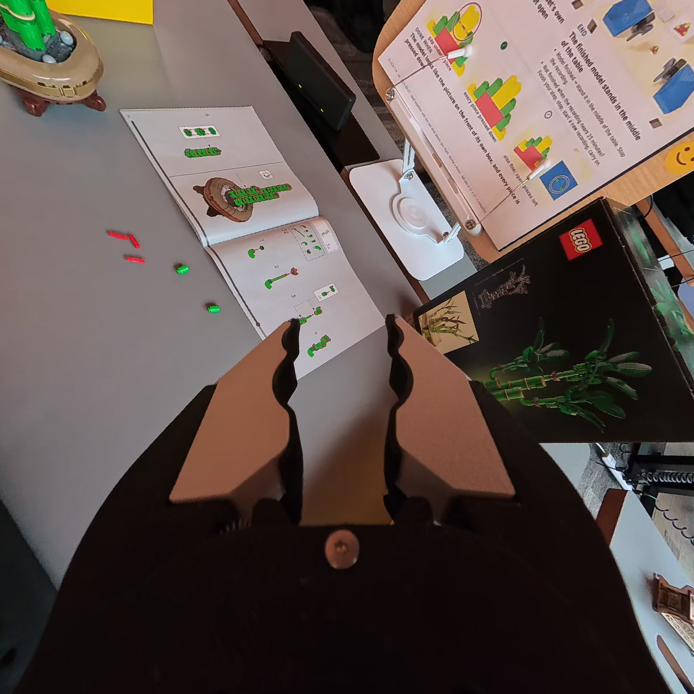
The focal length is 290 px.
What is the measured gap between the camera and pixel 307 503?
1.044ft

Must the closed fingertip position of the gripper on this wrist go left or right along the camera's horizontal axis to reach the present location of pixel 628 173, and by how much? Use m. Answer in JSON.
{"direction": "right", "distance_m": 0.278}

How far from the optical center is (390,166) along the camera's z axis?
540 mm

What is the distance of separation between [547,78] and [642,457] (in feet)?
8.004

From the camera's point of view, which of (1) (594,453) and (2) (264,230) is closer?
(2) (264,230)

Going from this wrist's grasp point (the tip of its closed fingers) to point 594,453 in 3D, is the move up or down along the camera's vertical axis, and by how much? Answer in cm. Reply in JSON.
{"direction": "down", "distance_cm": 64.8}

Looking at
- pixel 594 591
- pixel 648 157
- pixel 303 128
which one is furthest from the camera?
pixel 303 128

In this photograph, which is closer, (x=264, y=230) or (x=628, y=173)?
(x=628, y=173)

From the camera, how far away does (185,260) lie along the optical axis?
0.334 metres

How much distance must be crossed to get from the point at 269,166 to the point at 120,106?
178 millimetres

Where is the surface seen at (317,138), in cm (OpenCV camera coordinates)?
(-5.0, -36.0, 50.2)

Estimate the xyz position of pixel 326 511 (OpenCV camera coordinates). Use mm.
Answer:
(-23, 183, 325)

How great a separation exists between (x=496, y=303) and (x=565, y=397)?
112mm

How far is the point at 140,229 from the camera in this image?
0.323m

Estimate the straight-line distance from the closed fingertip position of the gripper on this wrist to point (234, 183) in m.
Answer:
0.343

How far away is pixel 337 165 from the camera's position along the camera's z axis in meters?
0.503

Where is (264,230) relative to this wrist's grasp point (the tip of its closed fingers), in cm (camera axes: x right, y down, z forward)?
(-10.9, -14.3, 23.8)

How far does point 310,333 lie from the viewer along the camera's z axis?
0.378 metres

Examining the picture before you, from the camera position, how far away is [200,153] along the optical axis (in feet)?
1.249

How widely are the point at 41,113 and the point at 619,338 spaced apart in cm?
59.2

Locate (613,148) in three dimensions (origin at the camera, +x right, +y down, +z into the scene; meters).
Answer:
(0.261, -0.195, 0.285)

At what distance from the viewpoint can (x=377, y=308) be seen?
17.19 inches

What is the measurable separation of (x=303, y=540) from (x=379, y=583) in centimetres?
1.4

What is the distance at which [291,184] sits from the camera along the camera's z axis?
0.424m

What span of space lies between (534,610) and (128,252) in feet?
1.309

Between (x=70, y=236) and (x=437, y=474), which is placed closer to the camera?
(x=437, y=474)

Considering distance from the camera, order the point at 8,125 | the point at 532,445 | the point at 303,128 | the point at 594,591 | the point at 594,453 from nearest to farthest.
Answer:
the point at 594,591 < the point at 532,445 < the point at 8,125 < the point at 303,128 < the point at 594,453
